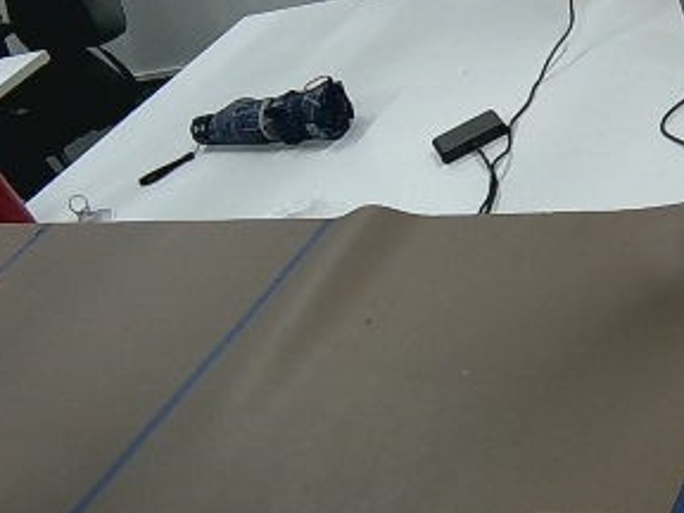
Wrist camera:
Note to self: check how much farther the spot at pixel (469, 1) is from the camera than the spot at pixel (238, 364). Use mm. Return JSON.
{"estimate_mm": 680}

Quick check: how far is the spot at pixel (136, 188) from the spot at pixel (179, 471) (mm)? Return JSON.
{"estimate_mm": 791}

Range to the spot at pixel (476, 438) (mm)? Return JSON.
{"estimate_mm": 601}

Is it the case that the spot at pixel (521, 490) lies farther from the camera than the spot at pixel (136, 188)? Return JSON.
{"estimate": false}

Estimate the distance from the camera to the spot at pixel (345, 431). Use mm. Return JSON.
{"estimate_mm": 664}

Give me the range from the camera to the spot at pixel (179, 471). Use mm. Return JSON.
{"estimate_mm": 712}

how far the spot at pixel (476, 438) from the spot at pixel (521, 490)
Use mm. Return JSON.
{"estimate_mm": 54}

